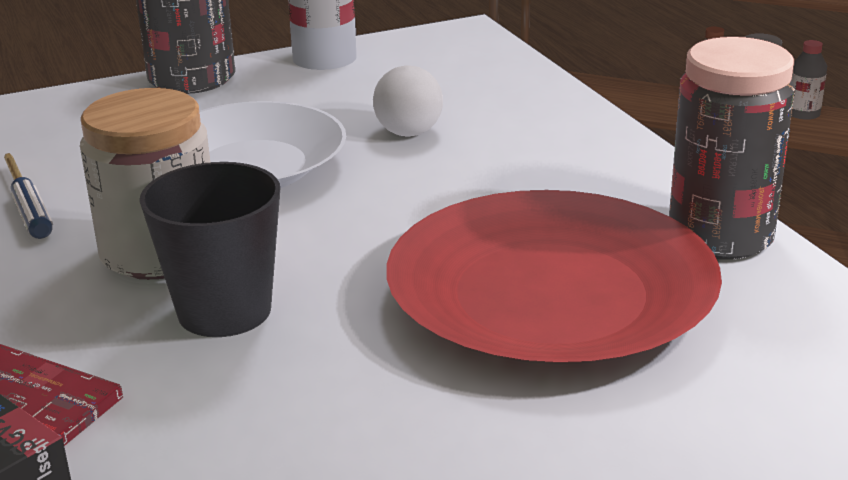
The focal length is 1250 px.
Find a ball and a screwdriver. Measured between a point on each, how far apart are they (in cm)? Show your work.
Ball: at (407, 100), depth ≈ 97.8 cm
Screwdriver: at (29, 202), depth ≈ 89.1 cm
Difference across the image ≈ 28.1 cm
Depth difference = 97.8 − 89.1 = 8.7 cm
Straight-line distance = √(difference across the image² + depth difference²) = √(28.1² + 8.7²) = 29.4 cm
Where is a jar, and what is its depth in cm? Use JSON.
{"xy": [129, 162], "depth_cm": 78.0}
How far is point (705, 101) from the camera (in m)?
0.782
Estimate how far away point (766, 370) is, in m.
0.724
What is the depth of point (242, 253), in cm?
73.4
